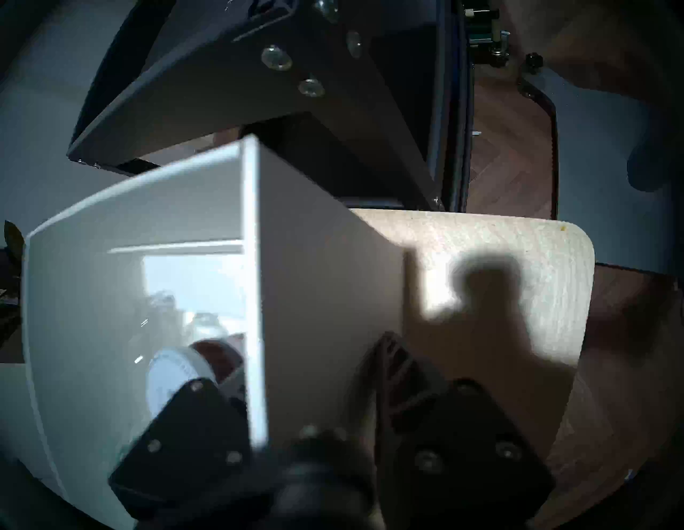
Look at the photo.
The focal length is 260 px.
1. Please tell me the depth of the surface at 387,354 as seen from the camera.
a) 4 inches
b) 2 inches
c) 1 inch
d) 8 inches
a) 4 inches
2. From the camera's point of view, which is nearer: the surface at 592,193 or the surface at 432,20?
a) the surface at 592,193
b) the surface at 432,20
b) the surface at 432,20
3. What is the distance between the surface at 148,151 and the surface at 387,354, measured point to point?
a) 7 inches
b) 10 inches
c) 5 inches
b) 10 inches
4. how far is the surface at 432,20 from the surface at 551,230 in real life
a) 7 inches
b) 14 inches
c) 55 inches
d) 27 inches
b) 14 inches
